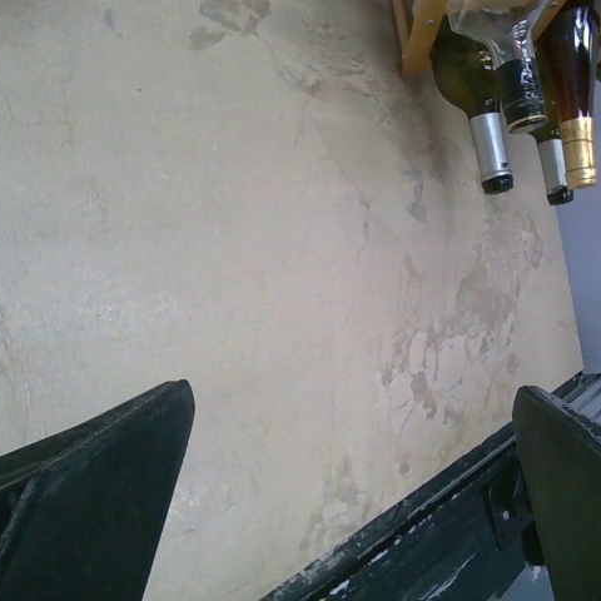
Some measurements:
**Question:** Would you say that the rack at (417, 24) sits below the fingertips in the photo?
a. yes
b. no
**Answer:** b

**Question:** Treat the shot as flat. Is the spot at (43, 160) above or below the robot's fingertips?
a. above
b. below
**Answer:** a

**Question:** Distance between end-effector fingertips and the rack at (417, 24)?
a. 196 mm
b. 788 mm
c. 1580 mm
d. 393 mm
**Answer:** d

